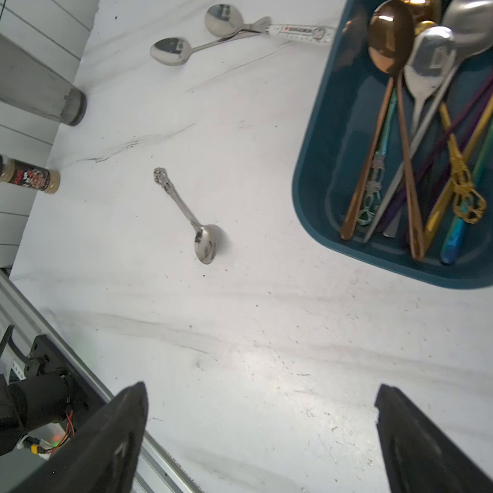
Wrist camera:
- Which side of centre would the handle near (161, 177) appear on in a copy of this photo wrongly mirrored left-to-right twice, left or right?
- left
- Would the horizontal pixel coordinate of the centre be larger than that of the handle?
- yes
